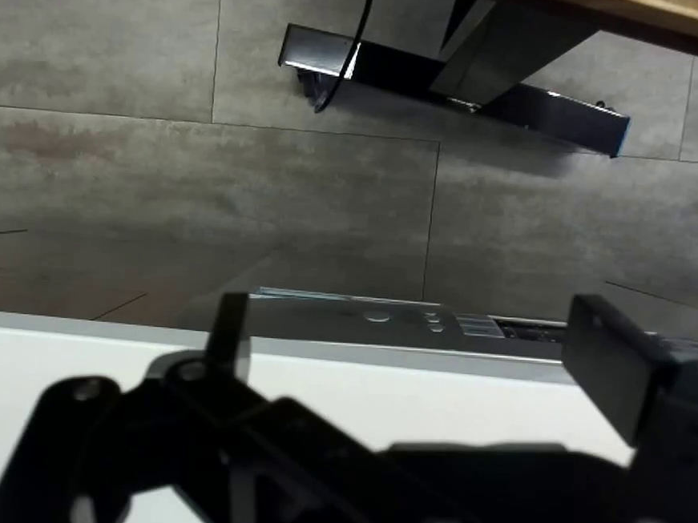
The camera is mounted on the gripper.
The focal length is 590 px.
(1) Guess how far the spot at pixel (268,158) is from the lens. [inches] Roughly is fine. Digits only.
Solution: 45
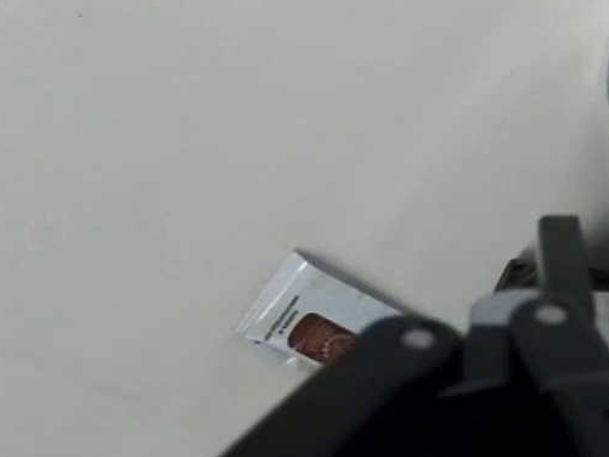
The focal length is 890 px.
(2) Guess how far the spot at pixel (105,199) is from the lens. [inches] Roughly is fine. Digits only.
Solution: 11
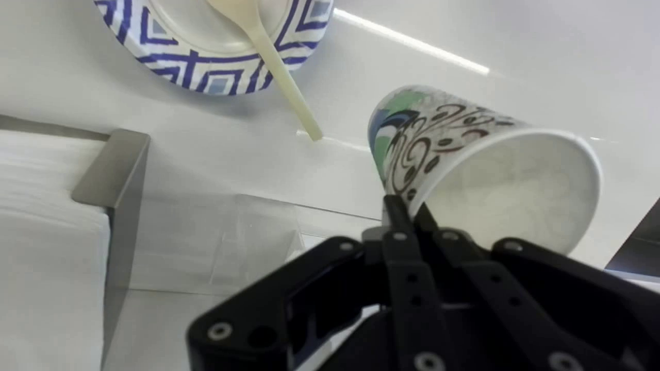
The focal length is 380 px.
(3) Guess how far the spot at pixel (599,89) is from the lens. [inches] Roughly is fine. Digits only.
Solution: 15
